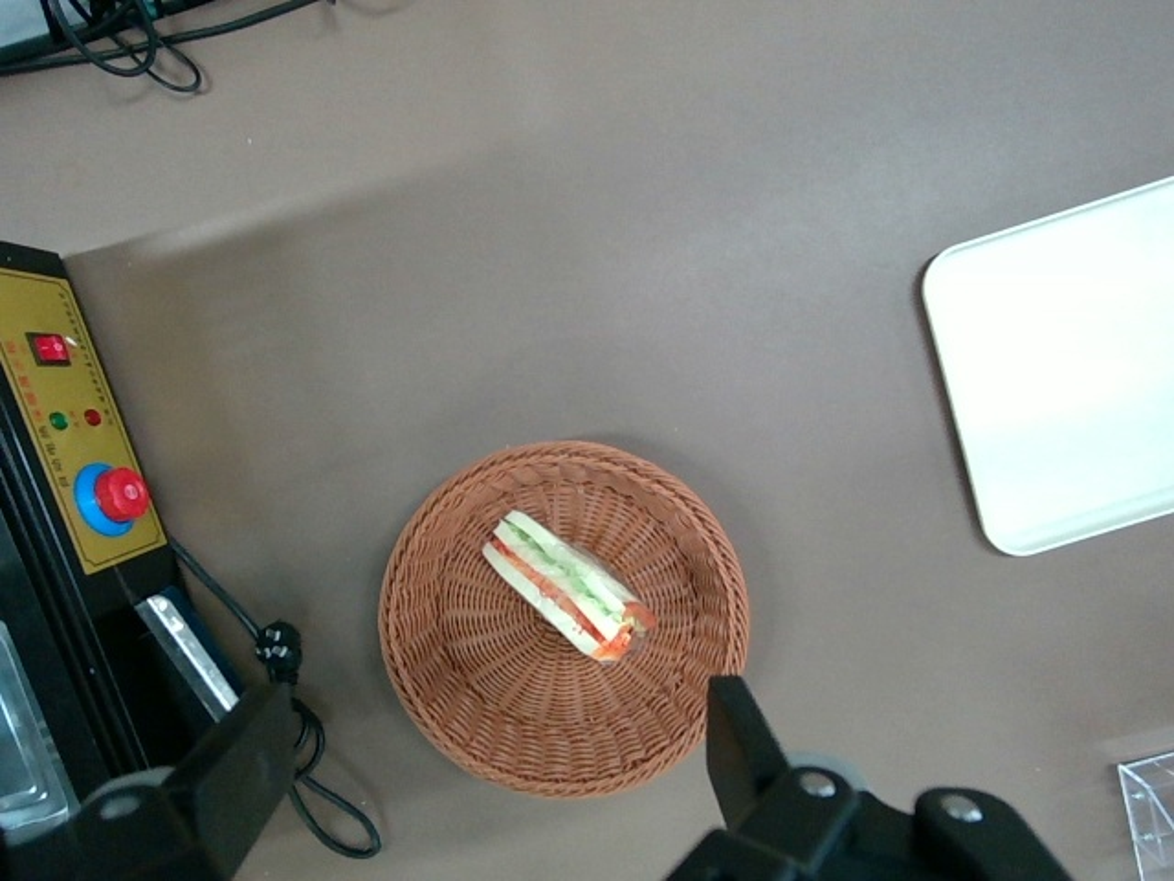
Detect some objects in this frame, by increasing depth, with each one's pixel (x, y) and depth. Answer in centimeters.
black yellow control box: [54, 373], 52.1 cm
white rectangular tray: [1053, 336], 58.2 cm
brown wicker basket: [485, 678], 61.1 cm

